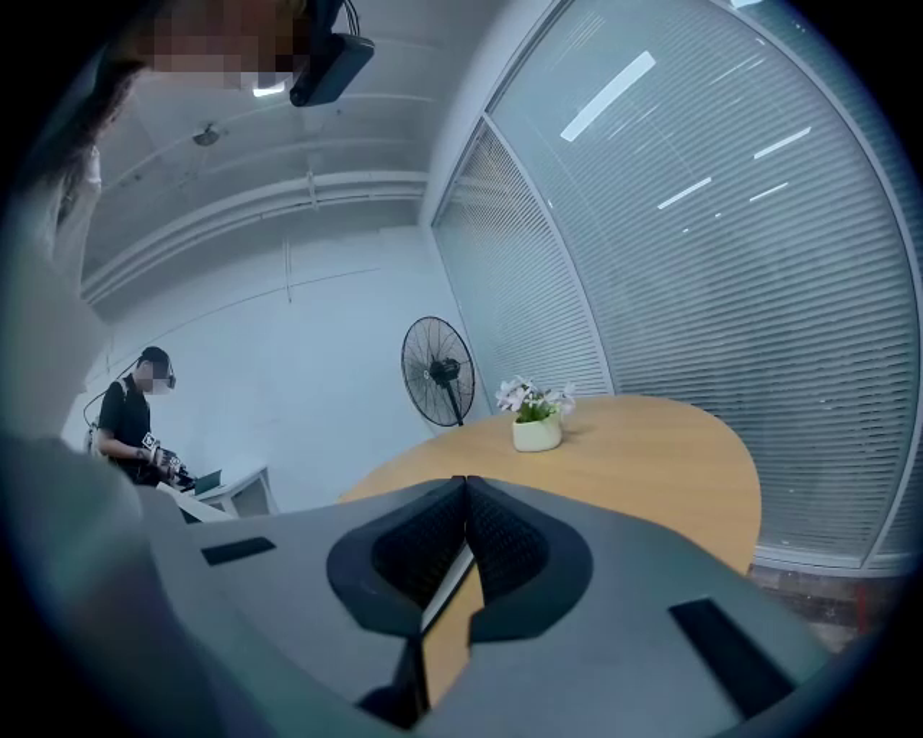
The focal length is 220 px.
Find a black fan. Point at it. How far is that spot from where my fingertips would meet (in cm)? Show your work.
Where the fingertips would meet: at (451, 471), depth ≈ 10.7 cm
Black fan: at (437, 365), depth ≈ 150.7 cm
Forward = object depth - fingertip depth = 150.7 - 10.7 = 140.0 cm
Right of the fingertips ≈ -18.5 cm
Down from the fingertips ≈ -8.0 cm
Straight-line distance = √(forward² + right² + down²) = √(140.0² + (-18.5)² + (-8.0)²) = 141.4 cm
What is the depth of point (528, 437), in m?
0.523
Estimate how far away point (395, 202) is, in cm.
199.6
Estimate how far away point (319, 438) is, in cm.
148.6
